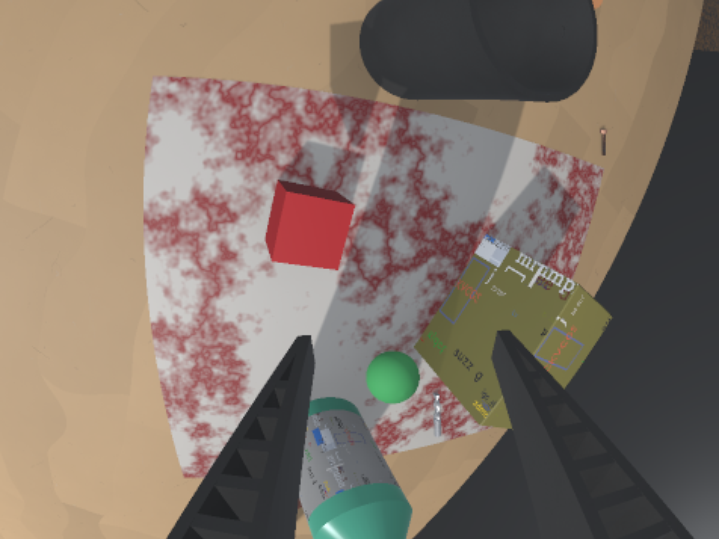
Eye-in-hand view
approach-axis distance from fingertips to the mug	4.5 cm.
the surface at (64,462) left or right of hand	Left.
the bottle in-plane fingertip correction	2.9 cm left; 13.1 cm down.
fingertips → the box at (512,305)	13.0 cm.
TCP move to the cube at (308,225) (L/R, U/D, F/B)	4.3 cm left; 1.5 cm up; 7.5 cm forward.
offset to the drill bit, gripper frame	4.6 cm right; 20.0 cm down; 12.7 cm forward.
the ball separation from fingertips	13.3 cm.
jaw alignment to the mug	2.0 cm right; 9.9 cm up.
